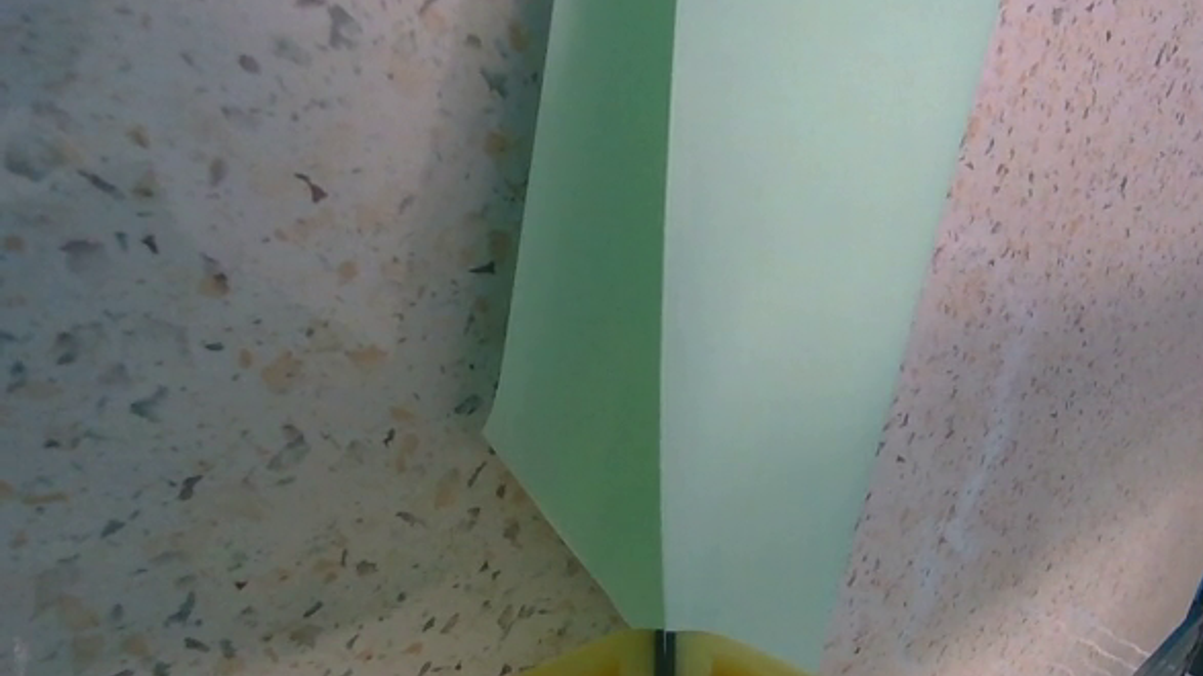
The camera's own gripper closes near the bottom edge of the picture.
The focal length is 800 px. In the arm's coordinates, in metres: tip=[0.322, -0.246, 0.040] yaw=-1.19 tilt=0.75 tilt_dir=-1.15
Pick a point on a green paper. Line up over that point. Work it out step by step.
Green paper: at (767, 54)
Spot straight below the gripper: (523, 555)
Offset right in the picture ≈ 0.043 m
Offset up in the picture ≈ 0.065 m
Picture right, in the arm's axes = (cos(yaw), sin(yaw)) = (cos(-1.19), sin(-1.19)) = (0.372, -0.928)
Picture up, in the arm's axes = (-sin(yaw), cos(yaw)) = (0.928, 0.372)
Move = offset right * picture right + offset up * picture up = 0.043 * (0.372, -0.928) + 0.065 * (0.928, 0.372) = (0.076, -0.016) m
Goal = tip + move = (0.322, -0.246) + (0.076, -0.016) = (0.398, -0.262) m
Distance to move = sqrt(0.076^2 + (-0.016)^2) = 0.078 m
Lined up already (within 0.02 m)? 0.078 >= 0.02, so no
